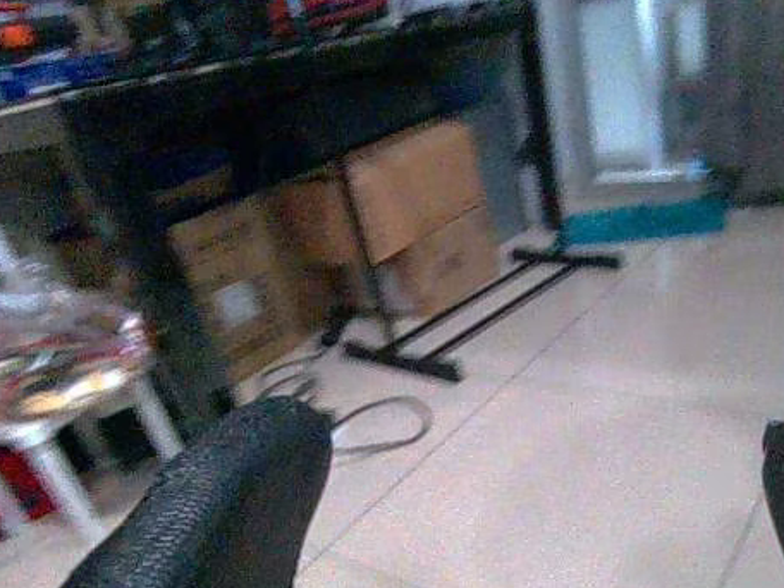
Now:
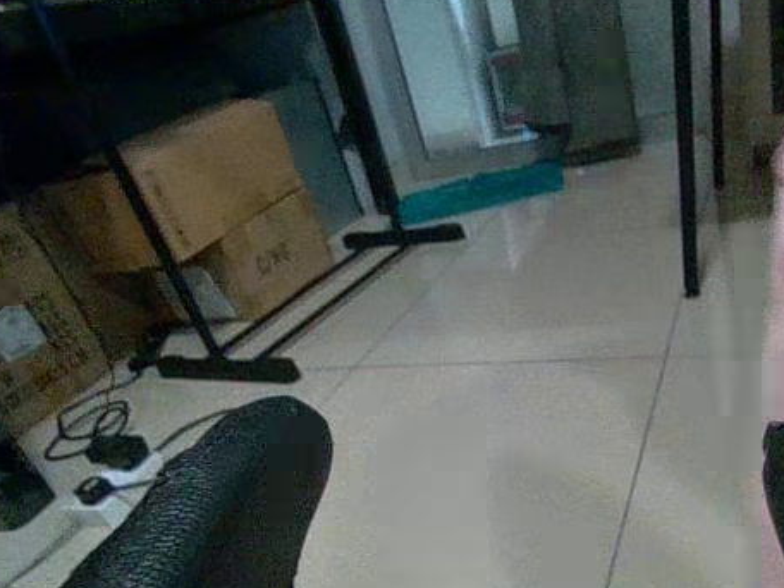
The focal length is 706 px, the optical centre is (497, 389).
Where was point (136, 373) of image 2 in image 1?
[323, 351]
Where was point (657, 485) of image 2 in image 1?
[768, 536]
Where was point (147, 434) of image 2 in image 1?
[334, 406]
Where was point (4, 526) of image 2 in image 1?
hidden
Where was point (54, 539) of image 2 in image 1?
hidden
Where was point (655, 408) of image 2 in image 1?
hidden
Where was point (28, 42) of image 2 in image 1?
[295, 78]
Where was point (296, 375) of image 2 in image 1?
[461, 377]
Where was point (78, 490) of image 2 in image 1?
hidden
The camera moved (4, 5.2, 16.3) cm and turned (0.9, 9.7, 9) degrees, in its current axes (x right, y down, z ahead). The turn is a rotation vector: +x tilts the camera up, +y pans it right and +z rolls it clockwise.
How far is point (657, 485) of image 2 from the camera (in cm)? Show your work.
Match in image 1: (768, 536)
Lens distortion: small
With the camera's turn undone = (768, 536) rotated by (-0.9, -9.7, -9) degrees = (658, 507)
Parallax in y = 507 − 485 = 22 px
Pixels from centre = 507 − 389 = 118 px
Depth = (focal length × move down − pixels from centre × move ahead) / parallax = (706 × 5.2 − 118 × 16.3) / 22 = (3671.2 − 1923.4) / 22 = 1747.8 / 22 = 79.4 cm
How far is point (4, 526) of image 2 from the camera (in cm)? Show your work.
Match in image 1: hidden, so can't triangulate
Estimated depth ≈ 103.5 cm
